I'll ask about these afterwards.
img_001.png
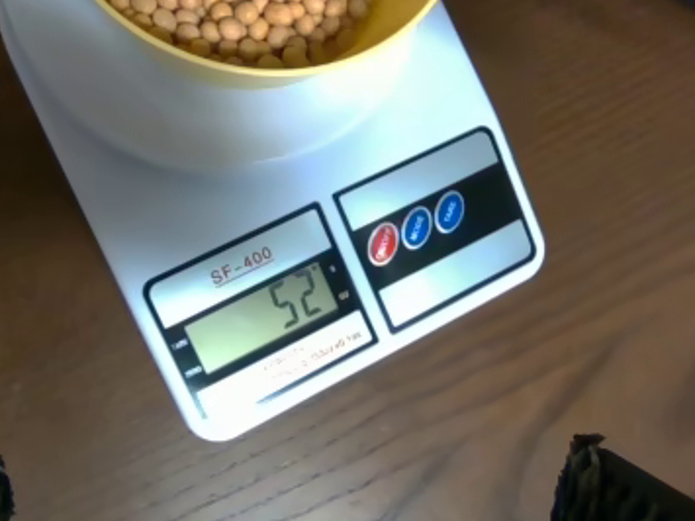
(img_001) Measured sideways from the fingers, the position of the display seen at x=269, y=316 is 0.007 meters left.
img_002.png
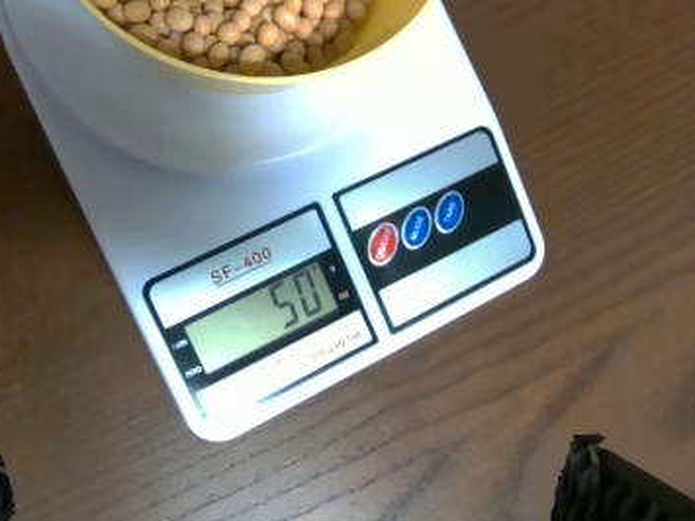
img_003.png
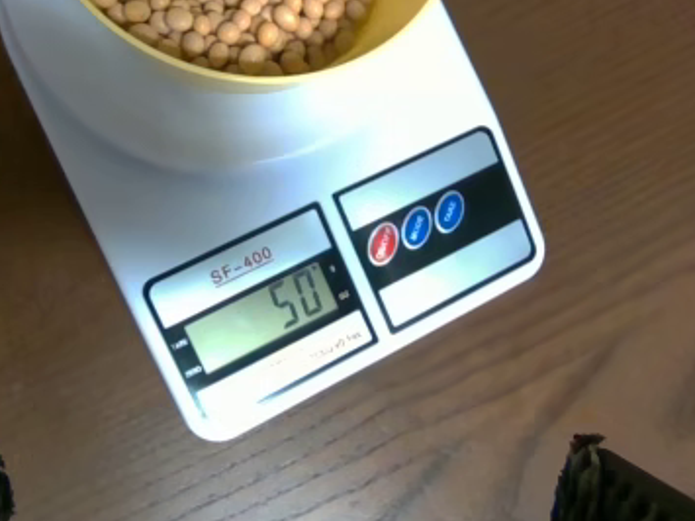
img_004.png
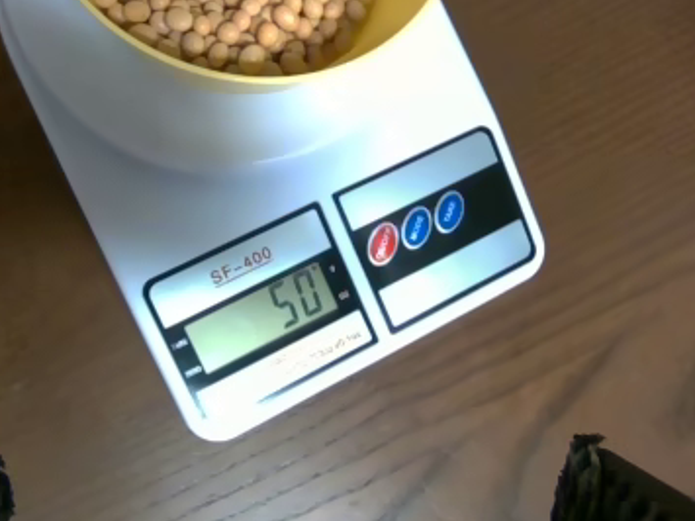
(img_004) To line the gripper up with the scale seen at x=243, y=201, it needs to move 0.016 meters left.
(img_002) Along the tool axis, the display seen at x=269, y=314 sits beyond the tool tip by 0.121 meters.
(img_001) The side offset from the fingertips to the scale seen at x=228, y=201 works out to 0.021 meters left.
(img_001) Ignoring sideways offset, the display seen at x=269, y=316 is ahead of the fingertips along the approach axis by 0.121 meters.
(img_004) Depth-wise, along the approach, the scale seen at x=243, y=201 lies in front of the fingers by 0.136 meters.
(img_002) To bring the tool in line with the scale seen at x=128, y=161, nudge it left.
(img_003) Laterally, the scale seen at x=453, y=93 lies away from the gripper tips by 0.062 meters right.
